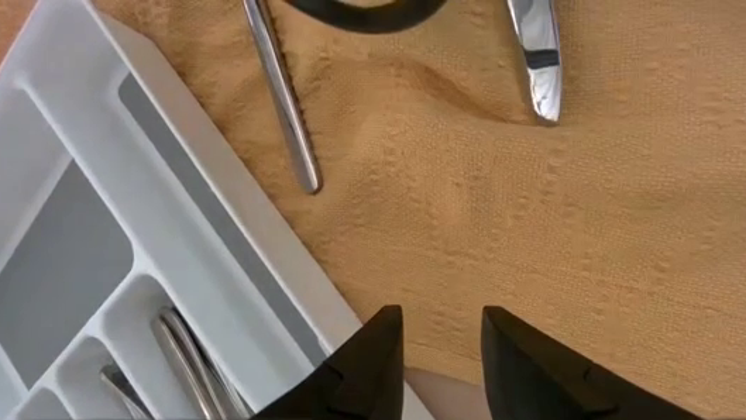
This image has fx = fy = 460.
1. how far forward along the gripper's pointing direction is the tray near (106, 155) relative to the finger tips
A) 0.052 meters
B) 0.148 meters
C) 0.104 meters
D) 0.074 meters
B
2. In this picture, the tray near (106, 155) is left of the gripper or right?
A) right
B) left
B
